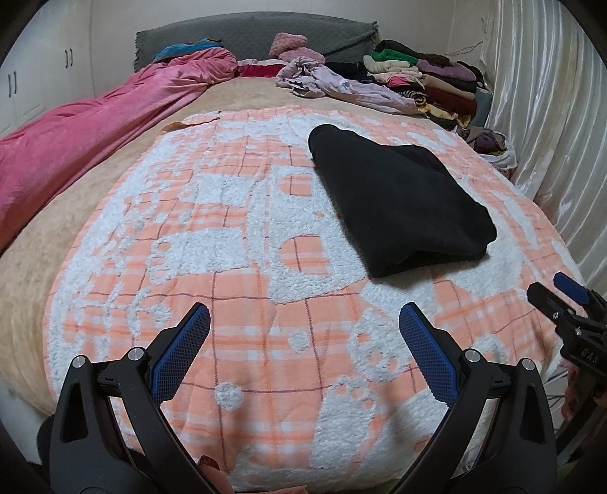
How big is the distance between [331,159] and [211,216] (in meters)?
0.163

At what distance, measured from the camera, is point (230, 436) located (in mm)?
114

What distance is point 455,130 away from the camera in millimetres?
1317

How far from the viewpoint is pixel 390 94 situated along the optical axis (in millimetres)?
772

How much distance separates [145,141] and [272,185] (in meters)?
0.423

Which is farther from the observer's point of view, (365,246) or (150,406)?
(365,246)

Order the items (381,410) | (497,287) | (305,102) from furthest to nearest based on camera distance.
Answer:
(305,102)
(497,287)
(381,410)

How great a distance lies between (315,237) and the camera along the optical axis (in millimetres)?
247

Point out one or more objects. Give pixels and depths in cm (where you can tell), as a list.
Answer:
- pink quilt (76,145)
- black garment (395,201): 21.1 cm

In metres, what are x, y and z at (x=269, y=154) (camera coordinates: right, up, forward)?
(-0.057, 0.148, 0.373)

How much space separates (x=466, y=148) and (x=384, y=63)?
4.111ft

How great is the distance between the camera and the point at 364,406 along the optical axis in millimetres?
136

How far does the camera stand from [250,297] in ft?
0.620

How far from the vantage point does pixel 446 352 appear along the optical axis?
0.221 ft

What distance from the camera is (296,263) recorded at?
219 millimetres

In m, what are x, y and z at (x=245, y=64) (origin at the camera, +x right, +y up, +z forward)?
(-0.422, 1.289, 1.300)

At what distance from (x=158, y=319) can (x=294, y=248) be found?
147 mm

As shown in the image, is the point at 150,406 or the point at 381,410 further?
the point at 381,410
